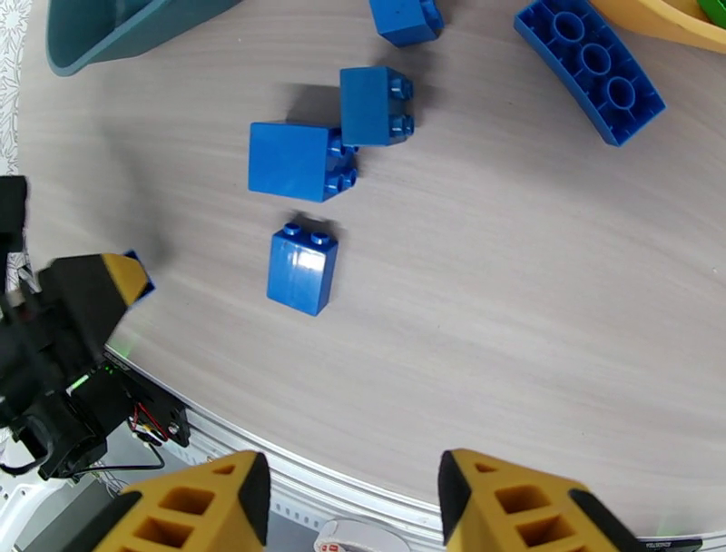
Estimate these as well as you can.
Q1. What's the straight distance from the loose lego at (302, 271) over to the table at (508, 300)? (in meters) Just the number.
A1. 0.103

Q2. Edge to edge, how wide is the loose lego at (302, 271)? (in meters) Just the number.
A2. 0.034

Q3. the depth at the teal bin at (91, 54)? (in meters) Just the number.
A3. 0.125

